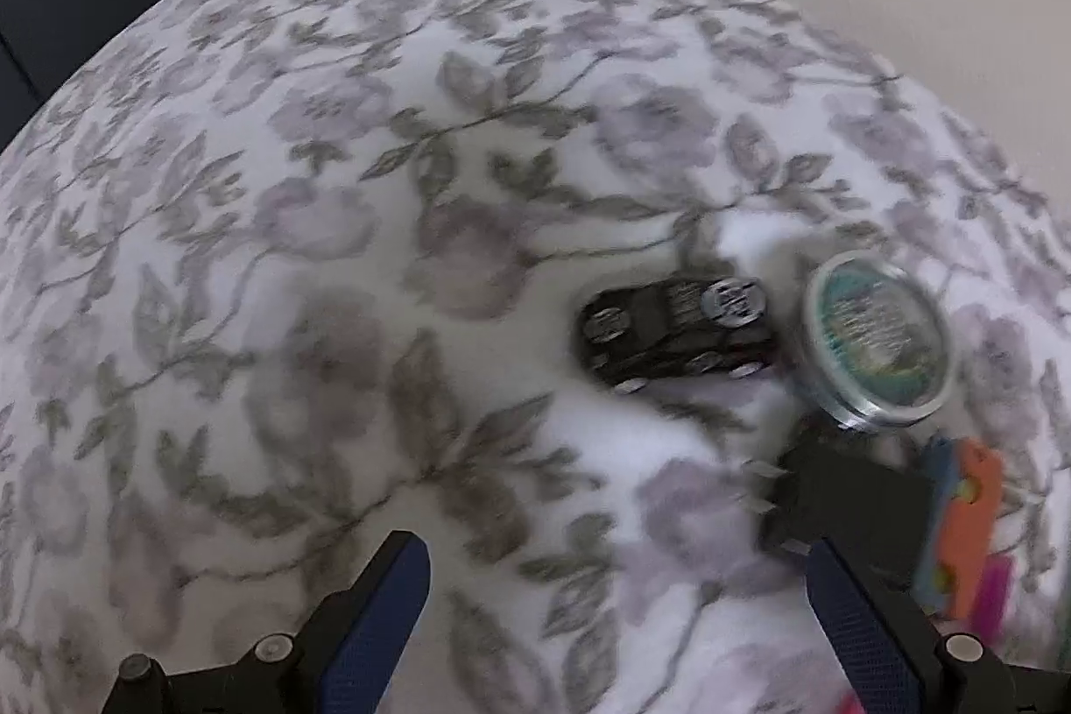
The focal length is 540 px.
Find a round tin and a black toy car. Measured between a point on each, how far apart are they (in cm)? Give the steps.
Round tin: at (876, 350), depth ≈ 17.6 cm
Black toy car: at (676, 337), depth ≈ 17.3 cm
Difference across the image ≈ 7.4 cm
Depth difference = 17.6 - 17.3 = 0.3 cm
Distance = √(difference across the image² + depth difference²) = √(7.4² + 0.3²) = 7.4 cm
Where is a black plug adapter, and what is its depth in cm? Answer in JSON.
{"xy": [851, 511], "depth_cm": 15.7}
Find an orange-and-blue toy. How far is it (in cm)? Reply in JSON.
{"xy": [963, 530], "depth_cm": 16.7}
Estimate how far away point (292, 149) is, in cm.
21.1
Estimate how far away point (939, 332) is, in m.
0.18
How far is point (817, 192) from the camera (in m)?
0.23
